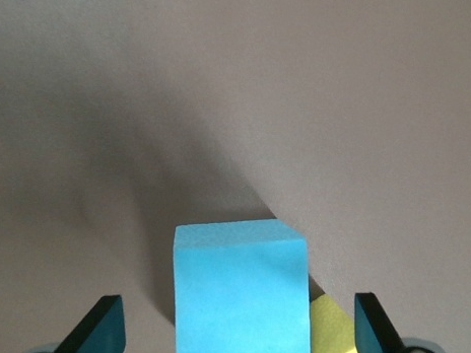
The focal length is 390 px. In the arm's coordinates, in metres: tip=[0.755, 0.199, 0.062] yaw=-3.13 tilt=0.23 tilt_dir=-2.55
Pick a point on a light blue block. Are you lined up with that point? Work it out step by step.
Light blue block: pixel (239, 302)
Where the gripper would land: (238, 295)
Gap right in the picture ≈ 0.000 m
Gap up in the picture ≈ -0.003 m
Picture right, in the arm's axes = (cos(yaw), sin(yaw)) = (cos(-3.13), sin(-3.13)) = (-1.000, -0.012)
Picture up, in the arm's axes = (-sin(yaw), cos(yaw)) = (0.012, -1.000)
Move = gap right × picture right + gap up × picture up = 0.000 × (-1.000, -0.012) + (-0.003) × (0.012, -1.000) = (0.000, 0.003) m
New position = tip + move = (0.755, 0.199) + (0.000, 0.003) = (0.755, 0.202) m
Length of the move = √(0.000² + 0.003²) = 0.003 m
Lined up (within 0.02 m)? 0.003 < 0.02, so yes
